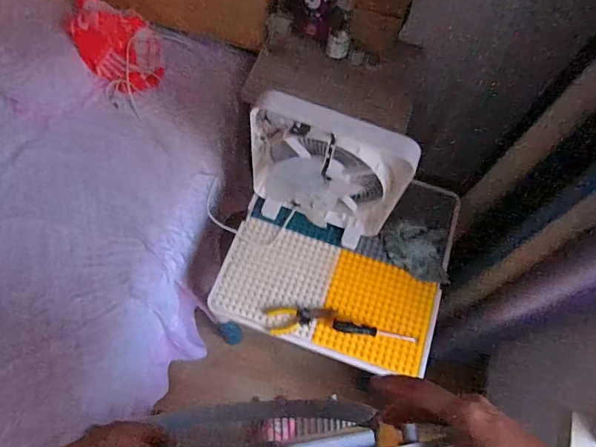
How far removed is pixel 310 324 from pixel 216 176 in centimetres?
49.7

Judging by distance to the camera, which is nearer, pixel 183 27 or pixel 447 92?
pixel 447 92

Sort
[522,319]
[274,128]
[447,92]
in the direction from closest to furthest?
1. [274,128]
2. [522,319]
3. [447,92]

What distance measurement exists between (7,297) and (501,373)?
46.40 inches

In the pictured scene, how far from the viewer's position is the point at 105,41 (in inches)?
47.33

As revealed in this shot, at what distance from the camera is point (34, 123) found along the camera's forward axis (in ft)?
3.859

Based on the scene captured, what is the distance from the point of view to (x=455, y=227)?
3.550 ft

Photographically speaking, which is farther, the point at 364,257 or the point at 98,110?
the point at 98,110

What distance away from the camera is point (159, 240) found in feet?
3.417

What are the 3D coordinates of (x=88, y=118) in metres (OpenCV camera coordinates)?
(-0.597, -0.297, 1.195)

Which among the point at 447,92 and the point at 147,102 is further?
the point at 147,102

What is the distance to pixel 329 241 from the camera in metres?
1.049

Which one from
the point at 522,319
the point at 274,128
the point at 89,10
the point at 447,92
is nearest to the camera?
the point at 274,128

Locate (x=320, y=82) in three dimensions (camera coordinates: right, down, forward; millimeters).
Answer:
(63, -400, 1228)

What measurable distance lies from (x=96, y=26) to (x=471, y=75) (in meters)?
1.003

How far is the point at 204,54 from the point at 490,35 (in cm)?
75.0

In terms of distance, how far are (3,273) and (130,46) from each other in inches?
27.85

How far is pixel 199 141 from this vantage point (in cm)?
117.8

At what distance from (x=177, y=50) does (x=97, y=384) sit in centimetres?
93.1

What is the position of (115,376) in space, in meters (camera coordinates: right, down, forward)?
(-0.422, 0.355, 0.936)

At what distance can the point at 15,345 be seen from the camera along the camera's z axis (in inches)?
36.69

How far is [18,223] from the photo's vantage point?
3.454 ft

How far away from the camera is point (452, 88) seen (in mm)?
1058
